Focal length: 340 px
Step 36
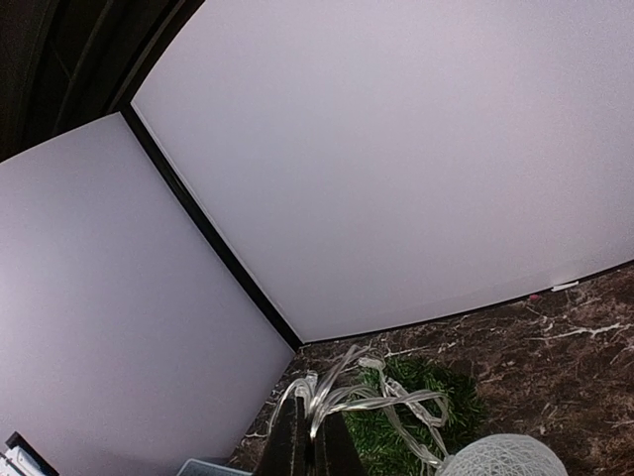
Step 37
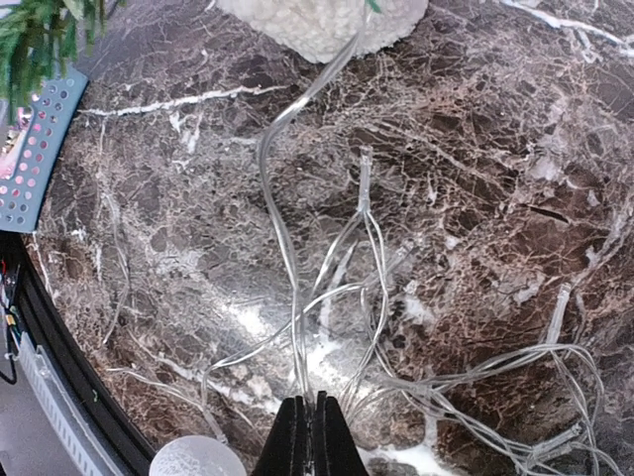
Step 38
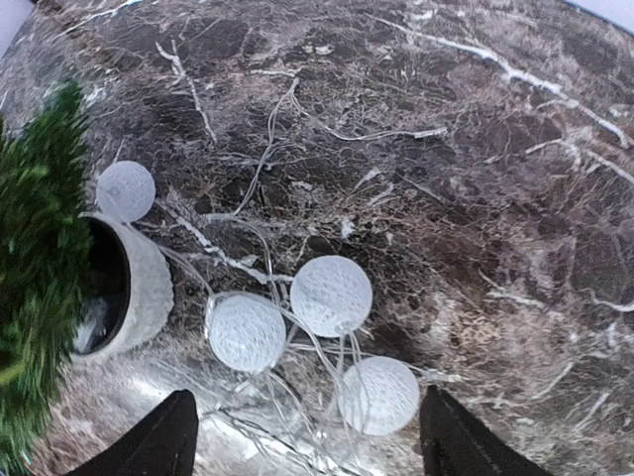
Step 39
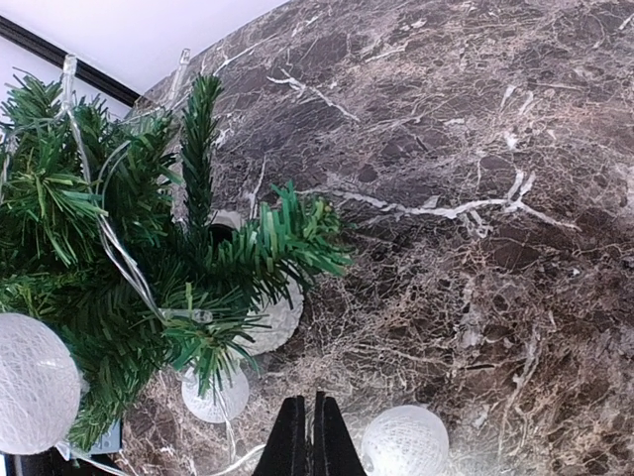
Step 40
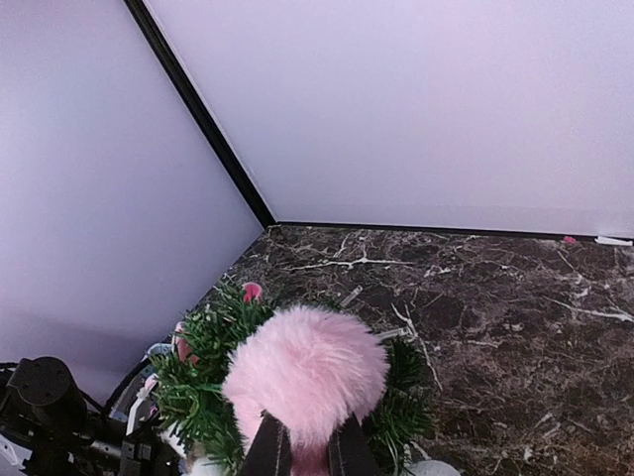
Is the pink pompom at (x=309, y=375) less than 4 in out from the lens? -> yes
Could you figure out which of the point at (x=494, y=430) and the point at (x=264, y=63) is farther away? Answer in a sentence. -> The point at (x=264, y=63), it's more distant.
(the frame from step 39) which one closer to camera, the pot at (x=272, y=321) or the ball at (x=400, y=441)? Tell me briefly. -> Looks like the ball.
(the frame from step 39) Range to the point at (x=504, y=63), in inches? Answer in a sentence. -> That's 8.5 in.
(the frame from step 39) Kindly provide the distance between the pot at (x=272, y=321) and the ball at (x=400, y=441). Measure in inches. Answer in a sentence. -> It's about 4.8 in.
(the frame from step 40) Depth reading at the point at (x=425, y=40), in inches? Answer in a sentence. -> I'd estimate 15.6 in.
